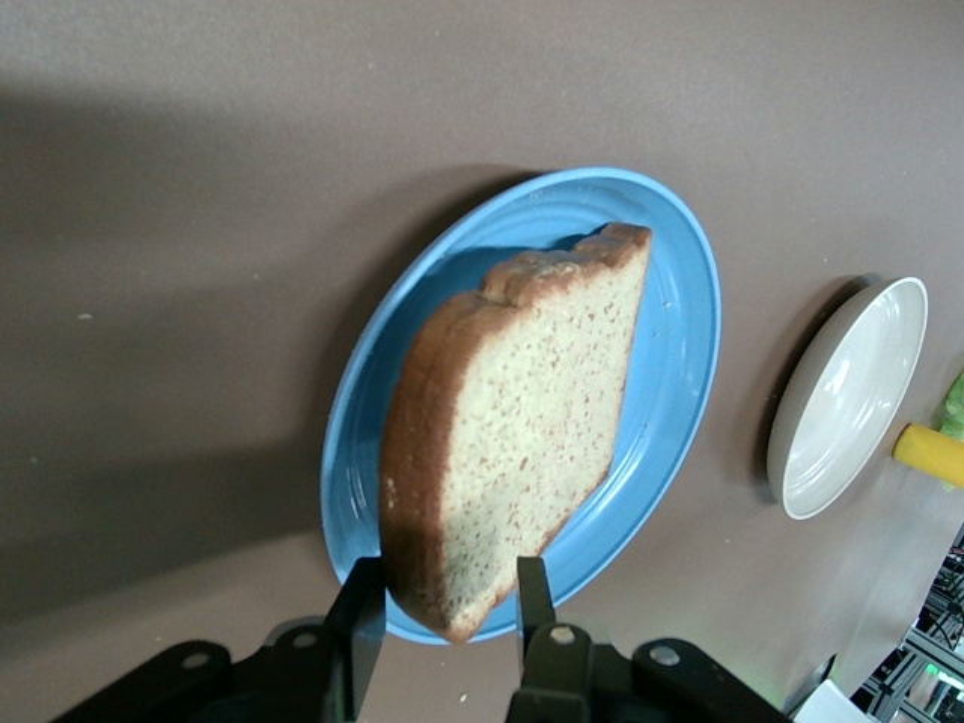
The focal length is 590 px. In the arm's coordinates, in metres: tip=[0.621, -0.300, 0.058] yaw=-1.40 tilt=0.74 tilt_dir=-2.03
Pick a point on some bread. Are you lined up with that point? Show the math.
Bread: at (512, 424)
Where the gripper would land, going straight down: (450, 588)
Offset right in the picture ≈ 0.027 m
Offset up in the picture ≈ 0.041 m
Picture right, in the arm's axes = (cos(yaw), sin(yaw)) = (cos(-1.40), sin(-1.40)) = (0.170, -0.985)
Picture up, in the arm's axes = (-sin(yaw), cos(yaw)) = (0.985, 0.170)
Move = offset right · picture right + offset up · picture up = 0.027 · (0.170, -0.985) + 0.041 · (0.985, 0.170) = (0.045, -0.020) m
New position = tip + move = (0.621, -0.300) + (0.045, -0.020) = (0.666, -0.320) m
Distance to move = √(0.045² + (-0.020)²) = 0.049 m
Lined up (within 0.02 m)? 0.049 ≥ 0.02, so no
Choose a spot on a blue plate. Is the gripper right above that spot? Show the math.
Blue plate: at (680, 347)
Where the gripper would land, going straight down: (450, 588)
Offset right in the picture ≈ 0.164 m
Offset up in the picture ≈ 0.006 m
Picture right, in the arm's axes = (cos(yaw), sin(yaw)) = (cos(-1.40), sin(-1.40)) = (0.170, -0.985)
Picture up, in the arm's axes = (-sin(yaw), cos(yaw)) = (0.985, 0.170)
Move = offset right · picture right + offset up · picture up = 0.164 · (0.170, -0.985) + 0.006 · (0.985, 0.170) = (0.034, -0.161) m
New position = tip + move = (0.621, -0.300) + (0.034, -0.161) = (0.655, -0.461) m
Distance to move = √(0.034² + (-0.161)²) = 0.165 m
Lined up (within 0.02 m)? 0.165 ≥ 0.02, so no
